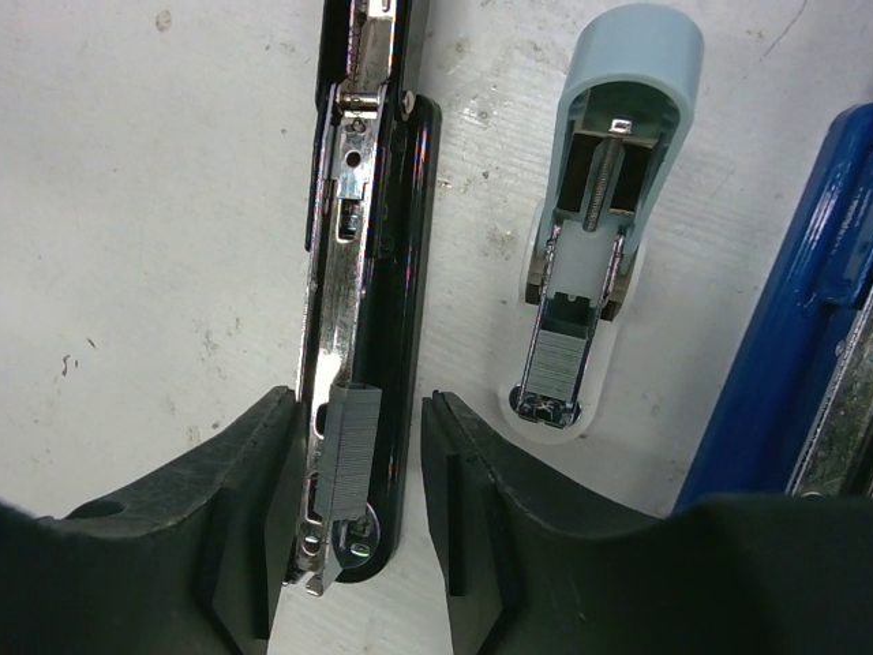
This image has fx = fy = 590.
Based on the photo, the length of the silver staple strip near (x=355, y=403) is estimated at 36 mm.
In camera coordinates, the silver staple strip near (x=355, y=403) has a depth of 156 mm.
